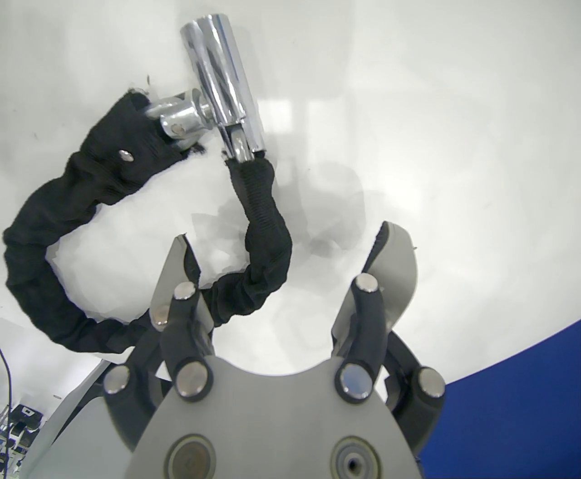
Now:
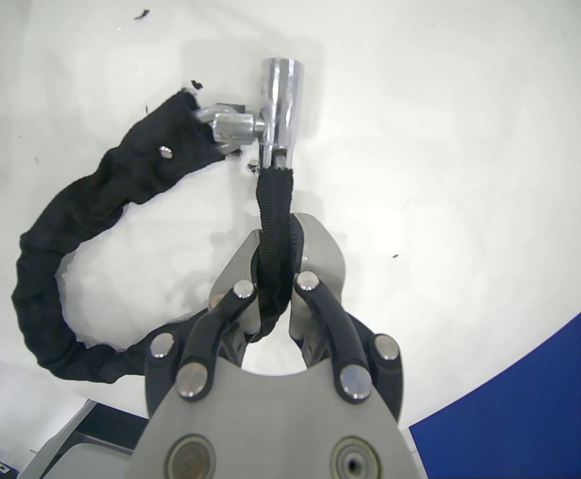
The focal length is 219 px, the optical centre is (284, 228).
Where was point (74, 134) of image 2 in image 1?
[68, 108]
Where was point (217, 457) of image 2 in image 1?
on the gripper
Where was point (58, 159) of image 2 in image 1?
[54, 135]
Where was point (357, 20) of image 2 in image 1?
out of view
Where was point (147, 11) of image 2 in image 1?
out of view
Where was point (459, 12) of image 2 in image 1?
out of view
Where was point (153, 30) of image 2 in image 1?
out of view
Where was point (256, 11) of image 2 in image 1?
out of view
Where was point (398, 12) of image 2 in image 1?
out of view
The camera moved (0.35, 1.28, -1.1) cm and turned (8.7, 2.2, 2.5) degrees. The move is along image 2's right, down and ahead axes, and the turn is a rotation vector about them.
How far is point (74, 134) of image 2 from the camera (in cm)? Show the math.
In image 1: (68, 108)
Lens distortion: too large to triangulate
Depth ≈ 11.5 cm
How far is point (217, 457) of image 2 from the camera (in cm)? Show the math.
In image 1: it moves with the camera, so can't triangulate
Depth ≈ 4.4 cm
